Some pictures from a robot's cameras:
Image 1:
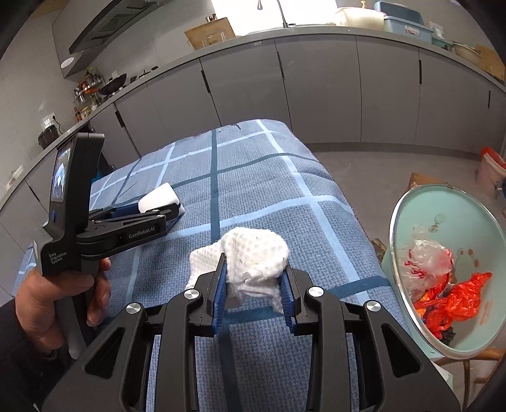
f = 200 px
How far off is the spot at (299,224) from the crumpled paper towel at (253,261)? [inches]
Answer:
around 3 in
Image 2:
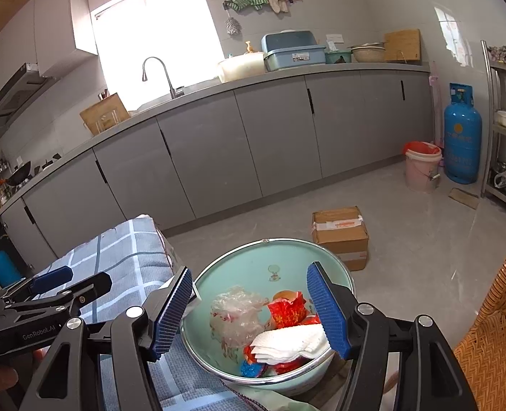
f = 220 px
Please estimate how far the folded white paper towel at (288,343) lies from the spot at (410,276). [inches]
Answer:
around 30 in
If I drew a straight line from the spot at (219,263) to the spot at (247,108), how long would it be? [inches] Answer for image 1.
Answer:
around 43 in
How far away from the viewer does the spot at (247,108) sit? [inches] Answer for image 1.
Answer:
around 40 in
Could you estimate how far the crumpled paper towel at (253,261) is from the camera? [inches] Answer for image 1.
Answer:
around 4 in
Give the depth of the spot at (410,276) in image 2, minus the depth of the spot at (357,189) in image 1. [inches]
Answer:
-8 in
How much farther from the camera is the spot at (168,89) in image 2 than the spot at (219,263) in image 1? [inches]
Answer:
51 in
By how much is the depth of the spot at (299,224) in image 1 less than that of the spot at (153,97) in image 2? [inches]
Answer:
48 in
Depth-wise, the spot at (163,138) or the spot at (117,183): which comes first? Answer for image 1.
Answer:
the spot at (117,183)
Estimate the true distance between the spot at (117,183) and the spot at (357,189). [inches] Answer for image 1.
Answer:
around 39 in
